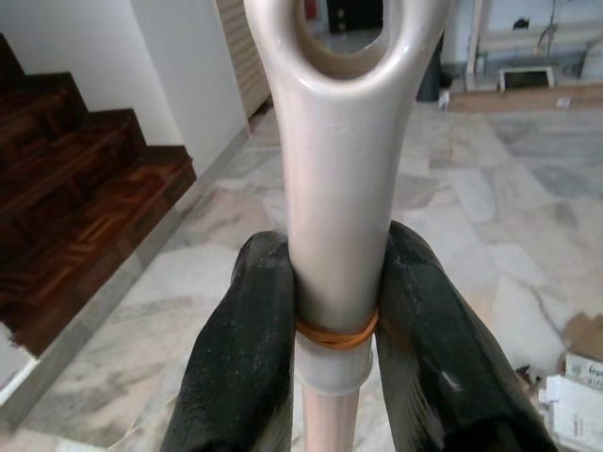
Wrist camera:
Where along the depth axis is the cream broom handle at (339, 188), counting from the camera?
A. 6.5 centimetres
B. 14.0 centimetres
C. 3.0 centimetres
Answer: A. 6.5 centimetres
Could you check if the point at (280, 266) is closer to the camera than 14 centimetres?
A. No
B. Yes
Answer: B. Yes
What distance separates the point at (103, 419) from the camera?
A. 92.7 centimetres
B. 37.1 centimetres
C. 146.4 centimetres
D. 58.6 centimetres
Answer: A. 92.7 centimetres
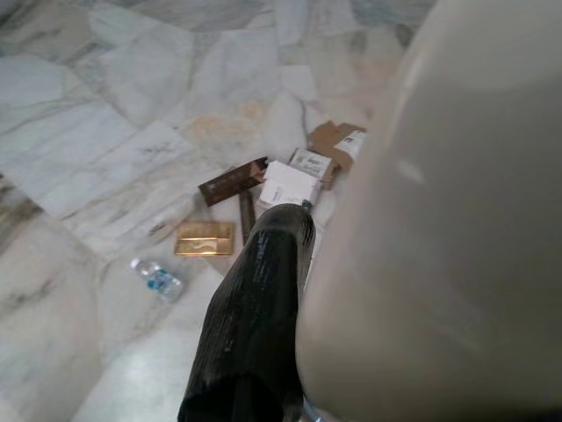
Where along the depth axis is the point at (303, 214), counting from the camera?
A. 8.2 centimetres
B. 12.5 centimetres
Answer: B. 12.5 centimetres
Could you check if the point at (471, 251) is closer to the camera than 3.1 centimetres?
A. Yes
B. No
Answer: B. No
What distance separates the point at (493, 106) from the camera?
A. 15.9 centimetres
B. 7.8 centimetres
Answer: B. 7.8 centimetres
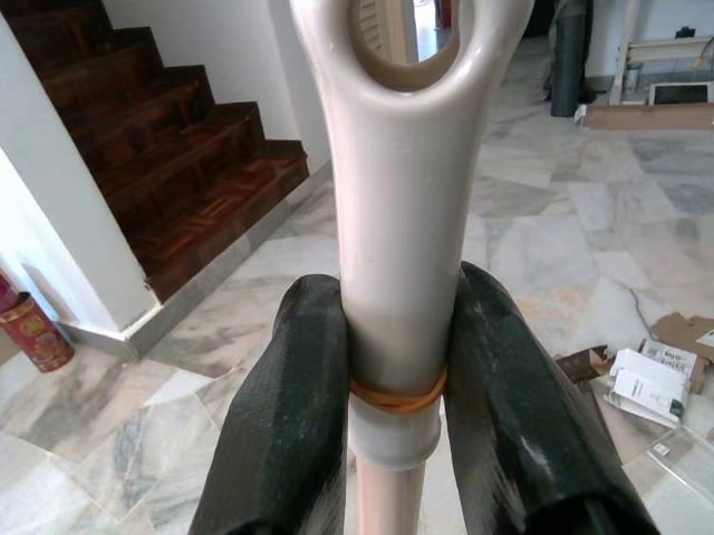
Where along the depth axis is the point at (688, 487), counting from the camera?
A. 212.1 centimetres
B. 79.8 centimetres
C. 49.0 centimetres
D. 130.1 centimetres
Answer: B. 79.8 centimetres
Could you check if the cream broom handle at (404, 223) is closer to the camera than 16 centimetres?
A. No
B. Yes
Answer: B. Yes
What distance separates the point at (194, 422) from the camera?
A. 108.3 centimetres
B. 350.3 centimetres
C. 194.8 centimetres
D. 630.0 centimetres
Answer: A. 108.3 centimetres
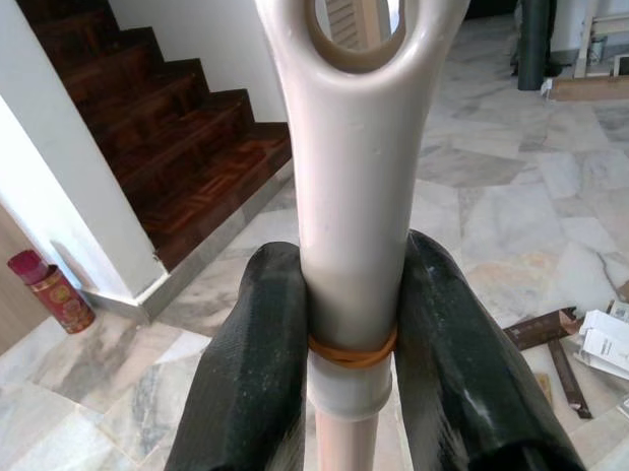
Where along the depth axis is the cream plastic broom handle at (356, 195), counting from the camera?
A. 3.9 centimetres
B. 2.4 centimetres
C. 10.8 centimetres
D. 6.5 centimetres
Answer: D. 6.5 centimetres
Could you check if the point at (40, 289) is closer to the camera than 300 centimetres?
A. Yes
B. No
Answer: A. Yes
What distance separates the point at (347, 134) from the camera?
A. 12.9 centimetres
B. 6.1 centimetres
C. 1.3 centimetres
D. 2.8 centimetres
Answer: B. 6.1 centimetres
